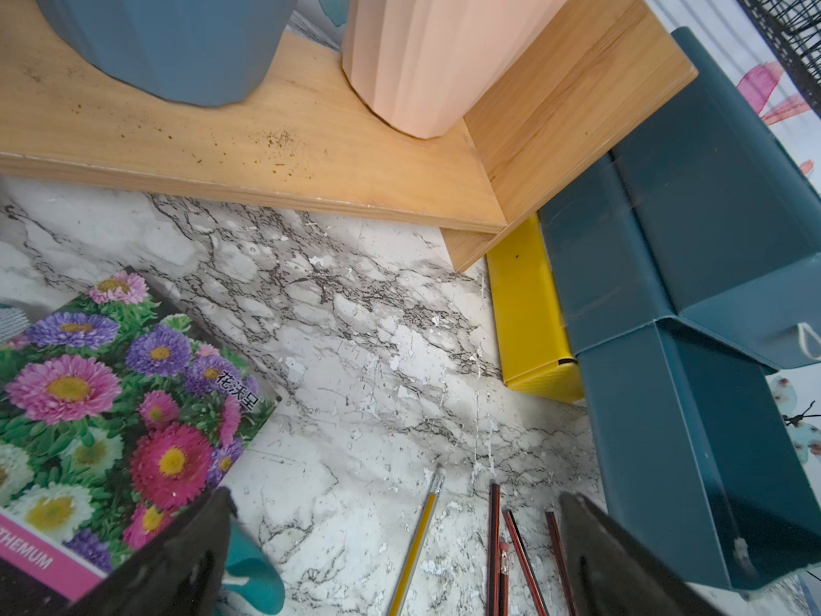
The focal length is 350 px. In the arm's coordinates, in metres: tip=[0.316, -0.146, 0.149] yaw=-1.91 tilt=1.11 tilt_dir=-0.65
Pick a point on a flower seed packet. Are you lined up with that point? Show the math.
Flower seed packet: pixel (81, 399)
Going straight down, the gripper lands at: (266, 527)
Offset right in the picture ≈ -0.097 m
Offset up in the picture ≈ 0.046 m
Picture right, in the arm's axes = (cos(yaw), sin(yaw)) = (cos(-1.91), sin(-1.91)) = (-0.333, -0.943)
Picture up, in the arm's axes = (-sin(yaw), cos(yaw)) = (0.943, -0.333)
Move = offset right × picture right + offset up × picture up = -0.097 × (-0.333, -0.943) + 0.046 × (0.943, -0.333) = (0.076, 0.076) m
Target = tip + move = (0.316, -0.146) + (0.076, 0.076) = (0.392, -0.070) m
Length of the move = √(0.076² + 0.076²) = 0.107 m
Lined up (within 0.02 m)? 0.107 ≥ 0.02, so no
